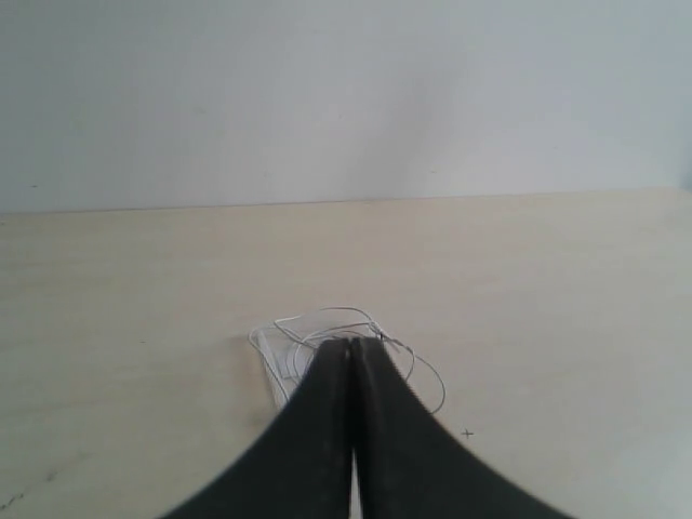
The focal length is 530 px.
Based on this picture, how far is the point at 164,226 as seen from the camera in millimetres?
623

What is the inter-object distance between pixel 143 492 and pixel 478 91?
0.605m

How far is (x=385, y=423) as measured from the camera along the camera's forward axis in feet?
0.265

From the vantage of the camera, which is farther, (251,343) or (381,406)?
(251,343)

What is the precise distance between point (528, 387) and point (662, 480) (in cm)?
11.8

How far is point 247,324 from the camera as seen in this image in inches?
19.69

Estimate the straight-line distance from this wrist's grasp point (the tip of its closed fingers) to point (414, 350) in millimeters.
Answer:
398

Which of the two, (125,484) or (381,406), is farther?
(125,484)

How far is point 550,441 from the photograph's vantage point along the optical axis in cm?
43.6

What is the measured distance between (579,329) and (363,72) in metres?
0.382

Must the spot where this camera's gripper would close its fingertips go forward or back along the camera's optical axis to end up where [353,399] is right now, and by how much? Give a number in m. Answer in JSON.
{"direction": "back", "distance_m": 0.024}

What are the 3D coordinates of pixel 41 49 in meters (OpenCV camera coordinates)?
(-0.289, -0.178, 0.514)

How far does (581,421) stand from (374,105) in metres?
0.424

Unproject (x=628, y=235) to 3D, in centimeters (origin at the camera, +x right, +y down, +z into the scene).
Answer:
(42.0, -0.1, 79.3)

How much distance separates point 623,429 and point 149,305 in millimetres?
435

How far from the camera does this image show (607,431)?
454 millimetres

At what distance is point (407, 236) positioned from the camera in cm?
69.1

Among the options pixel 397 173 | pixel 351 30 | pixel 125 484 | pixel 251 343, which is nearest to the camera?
pixel 125 484

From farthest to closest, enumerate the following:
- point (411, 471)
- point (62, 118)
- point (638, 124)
1. point (638, 124)
2. point (62, 118)
3. point (411, 471)

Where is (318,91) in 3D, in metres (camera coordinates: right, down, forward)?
(-0.031, -0.174, 0.641)

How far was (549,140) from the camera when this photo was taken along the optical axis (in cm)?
81.7

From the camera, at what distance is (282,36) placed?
59.0cm

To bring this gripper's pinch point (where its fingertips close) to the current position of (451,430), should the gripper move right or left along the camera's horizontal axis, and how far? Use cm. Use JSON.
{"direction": "right", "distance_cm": 8.4}

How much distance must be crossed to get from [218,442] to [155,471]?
4.6cm

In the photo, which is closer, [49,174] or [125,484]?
[125,484]

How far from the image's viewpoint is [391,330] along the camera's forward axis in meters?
0.524

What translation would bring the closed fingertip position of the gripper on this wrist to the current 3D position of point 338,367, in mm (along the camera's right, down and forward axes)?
(-3, -7, -20)
